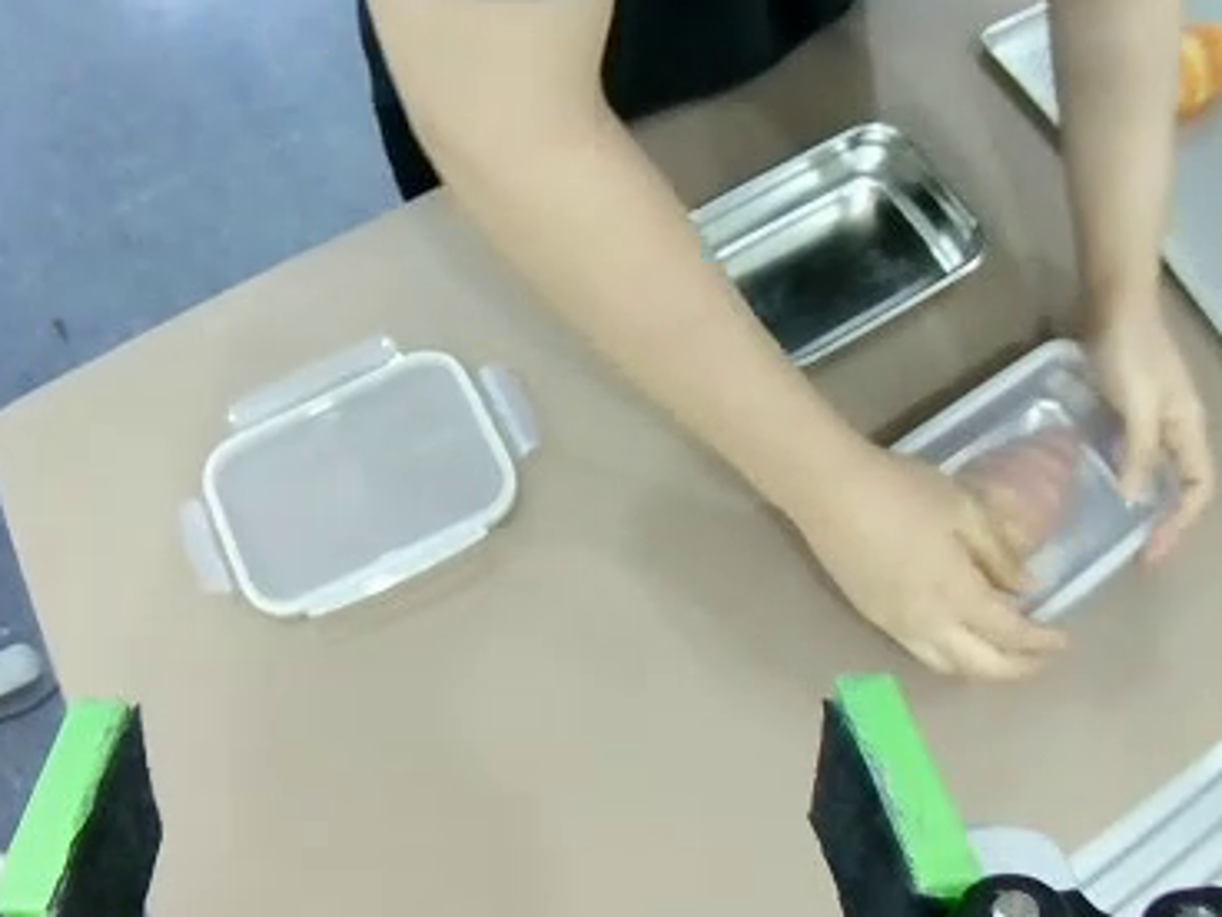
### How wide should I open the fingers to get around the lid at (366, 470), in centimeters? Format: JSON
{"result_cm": 21.7}

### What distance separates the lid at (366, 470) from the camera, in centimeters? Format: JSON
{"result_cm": 76.1}

